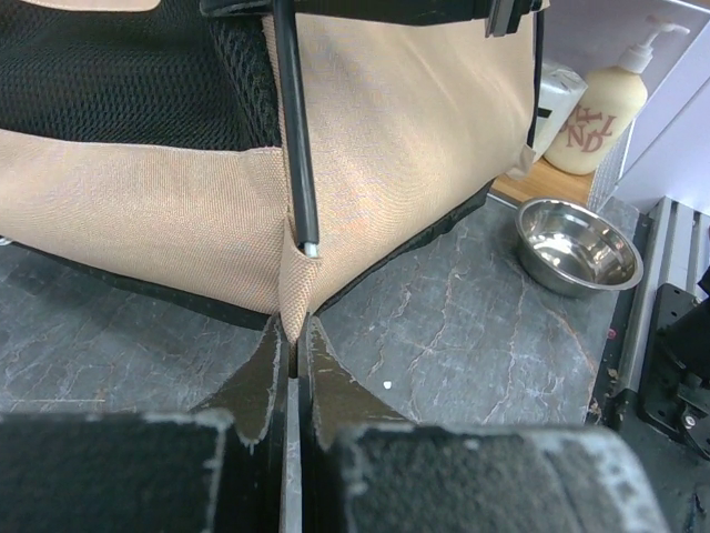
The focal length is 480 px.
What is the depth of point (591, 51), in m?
0.59
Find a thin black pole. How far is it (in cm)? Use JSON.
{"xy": [285, 22], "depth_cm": 13.0}
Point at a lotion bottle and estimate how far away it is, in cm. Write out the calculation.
Position in the image: (612, 102)
Edges: (587, 77), (640, 109)
Size in pixels = √((640 - 587)² + (109 - 77)²) = 62 px
Physical size ≈ 7.6 cm
Distance from the camera = focal length · physical size / size in pixels = 480 · 7.6 / 62 = 58.8 cm
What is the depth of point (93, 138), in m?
0.18
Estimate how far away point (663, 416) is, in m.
0.41
